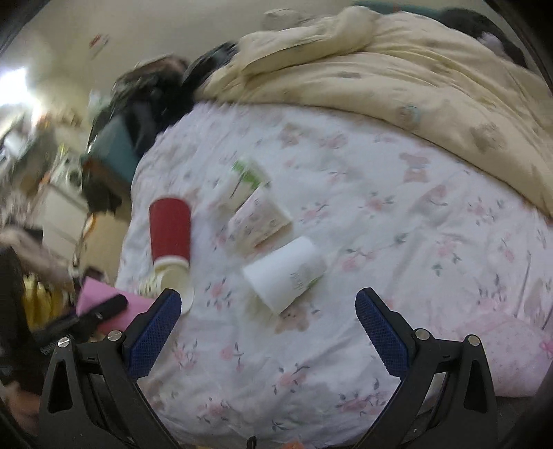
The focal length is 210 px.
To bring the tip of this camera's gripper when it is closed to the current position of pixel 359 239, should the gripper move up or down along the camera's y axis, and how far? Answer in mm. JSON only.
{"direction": "up", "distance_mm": 23}

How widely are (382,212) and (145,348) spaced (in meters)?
0.28

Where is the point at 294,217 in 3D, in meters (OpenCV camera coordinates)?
(0.039, -0.018, 0.313)

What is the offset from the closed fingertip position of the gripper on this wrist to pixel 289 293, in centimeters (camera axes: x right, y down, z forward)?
(2.1, 3.0, 8.5)

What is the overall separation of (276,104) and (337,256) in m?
0.44

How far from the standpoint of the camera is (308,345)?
0.677 ft

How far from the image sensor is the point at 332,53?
0.39 m

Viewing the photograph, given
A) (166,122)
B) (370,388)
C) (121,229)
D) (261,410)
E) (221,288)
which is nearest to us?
(370,388)

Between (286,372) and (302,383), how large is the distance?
22mm

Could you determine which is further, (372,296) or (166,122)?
(166,122)

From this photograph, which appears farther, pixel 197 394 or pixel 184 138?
pixel 184 138

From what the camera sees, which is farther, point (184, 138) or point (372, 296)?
point (184, 138)

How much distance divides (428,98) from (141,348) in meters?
0.46

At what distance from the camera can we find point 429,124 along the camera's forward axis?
0.24 metres

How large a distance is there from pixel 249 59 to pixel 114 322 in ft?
1.99

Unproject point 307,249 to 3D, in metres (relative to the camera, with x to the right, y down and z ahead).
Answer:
(0.042, 0.021, 0.225)

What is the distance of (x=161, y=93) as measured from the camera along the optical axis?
30.55 inches

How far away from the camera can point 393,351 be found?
0.07 meters

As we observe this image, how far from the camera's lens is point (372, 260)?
0.764 feet

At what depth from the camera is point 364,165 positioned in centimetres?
30.1

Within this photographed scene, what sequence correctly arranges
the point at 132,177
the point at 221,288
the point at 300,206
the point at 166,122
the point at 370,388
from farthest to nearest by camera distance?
the point at 166,122 → the point at 132,177 → the point at 300,206 → the point at 221,288 → the point at 370,388

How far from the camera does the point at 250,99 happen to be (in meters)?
0.54

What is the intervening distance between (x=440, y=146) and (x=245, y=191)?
13.50 inches

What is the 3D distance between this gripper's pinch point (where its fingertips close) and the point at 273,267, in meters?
0.09

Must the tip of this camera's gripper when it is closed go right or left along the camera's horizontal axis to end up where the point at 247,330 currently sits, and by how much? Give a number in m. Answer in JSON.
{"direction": "left", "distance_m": 0.027}

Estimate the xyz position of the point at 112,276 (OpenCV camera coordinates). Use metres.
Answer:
(-1.129, 0.338, 1.214)

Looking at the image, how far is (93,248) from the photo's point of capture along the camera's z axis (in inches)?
62.46
